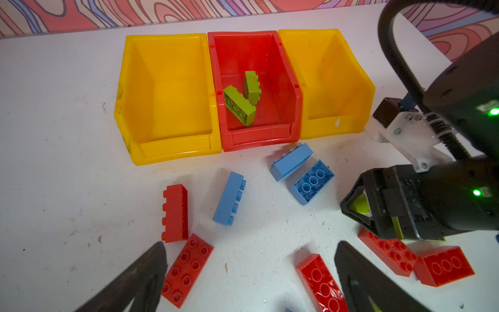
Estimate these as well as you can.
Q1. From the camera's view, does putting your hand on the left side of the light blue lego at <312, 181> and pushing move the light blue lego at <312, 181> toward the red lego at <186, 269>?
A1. No.

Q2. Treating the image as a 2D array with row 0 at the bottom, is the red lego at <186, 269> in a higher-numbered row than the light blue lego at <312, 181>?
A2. No.

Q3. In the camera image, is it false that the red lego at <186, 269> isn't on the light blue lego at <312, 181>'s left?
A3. Yes.

